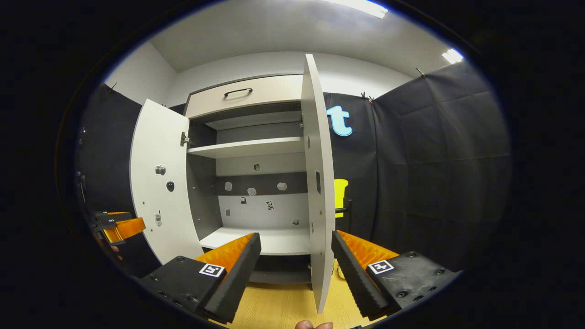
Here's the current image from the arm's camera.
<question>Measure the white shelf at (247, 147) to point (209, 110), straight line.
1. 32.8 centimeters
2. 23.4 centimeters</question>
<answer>2.</answer>
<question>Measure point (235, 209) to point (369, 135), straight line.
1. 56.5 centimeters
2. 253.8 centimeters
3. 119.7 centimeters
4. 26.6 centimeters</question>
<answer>3.</answer>
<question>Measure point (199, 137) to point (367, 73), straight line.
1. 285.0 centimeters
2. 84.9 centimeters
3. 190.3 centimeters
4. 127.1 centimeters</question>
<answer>3.</answer>
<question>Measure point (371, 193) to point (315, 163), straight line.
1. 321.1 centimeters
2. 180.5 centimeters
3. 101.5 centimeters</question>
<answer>3.</answer>
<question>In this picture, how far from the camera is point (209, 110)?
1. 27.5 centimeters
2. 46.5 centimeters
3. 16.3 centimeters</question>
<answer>2.</answer>
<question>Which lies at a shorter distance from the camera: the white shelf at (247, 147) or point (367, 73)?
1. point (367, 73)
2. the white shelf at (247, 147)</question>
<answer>2.</answer>
